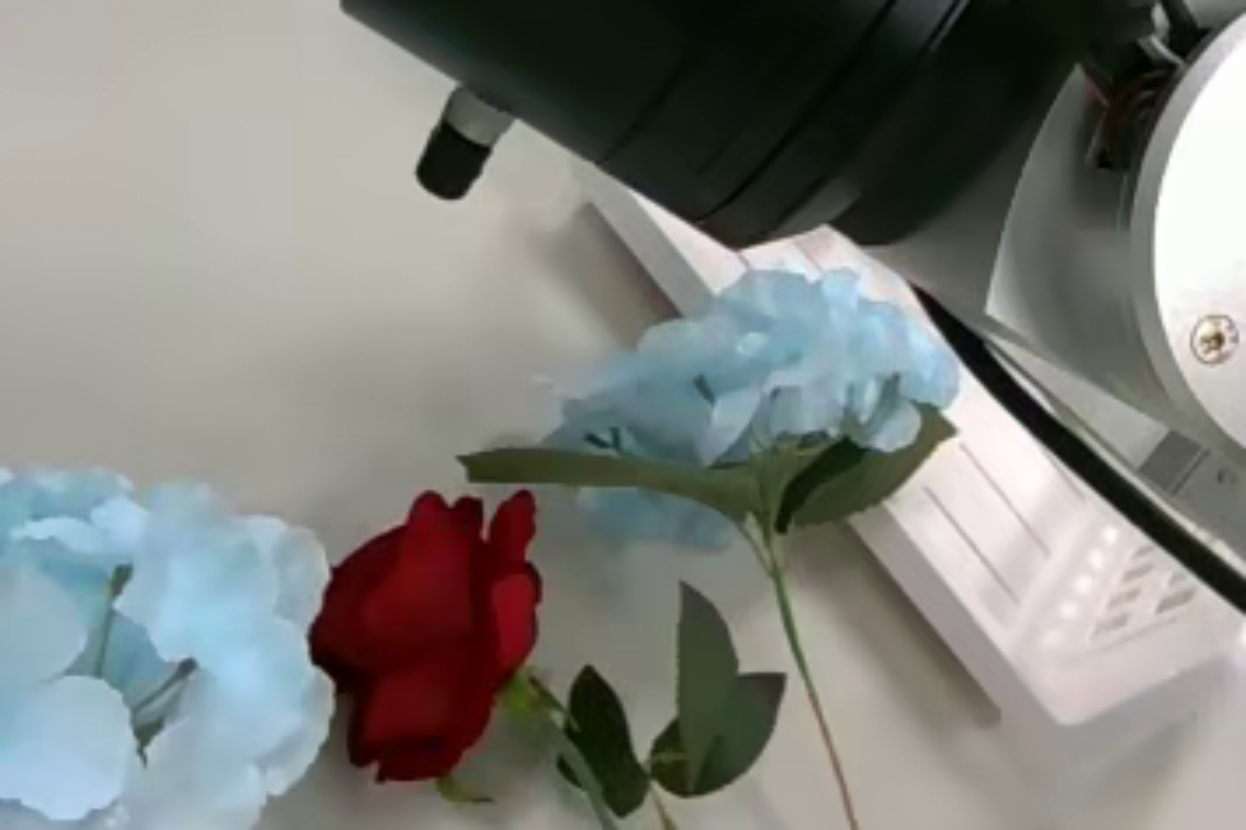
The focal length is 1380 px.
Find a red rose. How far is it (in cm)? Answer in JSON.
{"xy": [421, 632], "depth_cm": 40.3}
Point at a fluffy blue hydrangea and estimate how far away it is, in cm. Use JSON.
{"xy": [768, 358], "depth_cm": 48.3}
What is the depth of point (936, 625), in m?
0.596
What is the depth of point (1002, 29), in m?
0.173
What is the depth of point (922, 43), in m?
0.168
